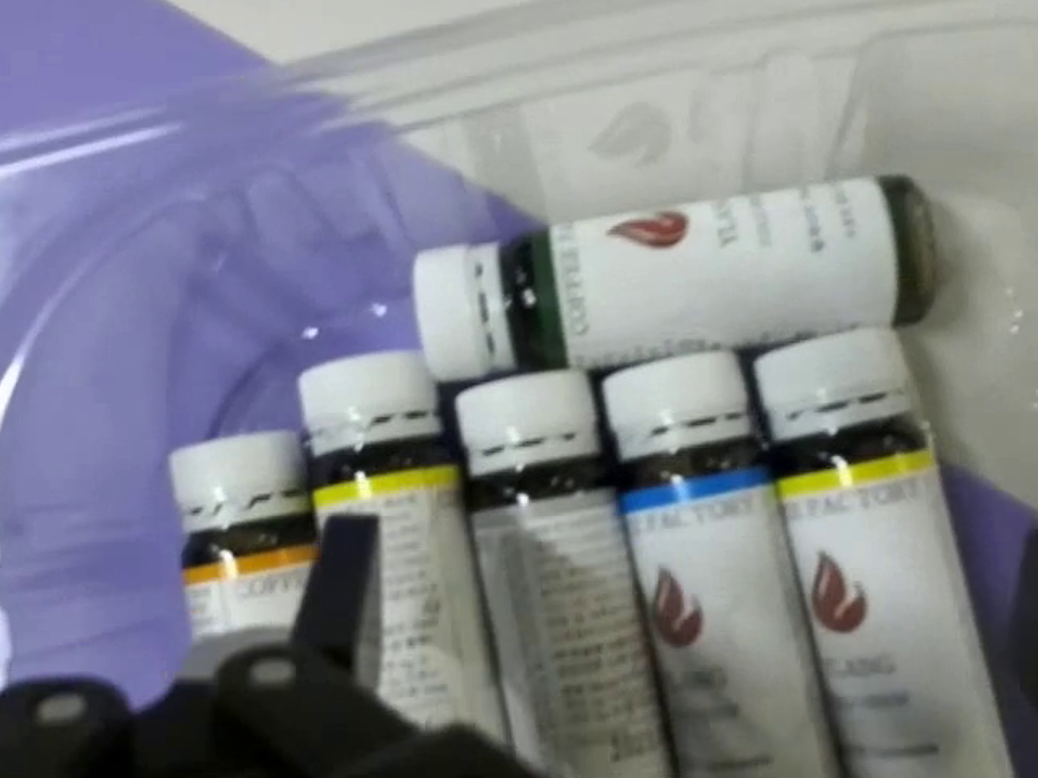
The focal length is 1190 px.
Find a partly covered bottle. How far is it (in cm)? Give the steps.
Position in the image: (781, 266)
Edge pixels: (418, 321), (933, 242)
Apparent size = sqrt((933 - 418)^2 + (321 - 242)^2) = 521 px
Physical size: about 8.0 cm
Depth = focal length * physical size / apparent size = 1190 * 8.0 / 521 = 18.3 cm
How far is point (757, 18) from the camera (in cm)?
20.5
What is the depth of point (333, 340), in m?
0.211
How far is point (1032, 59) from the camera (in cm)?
20.0
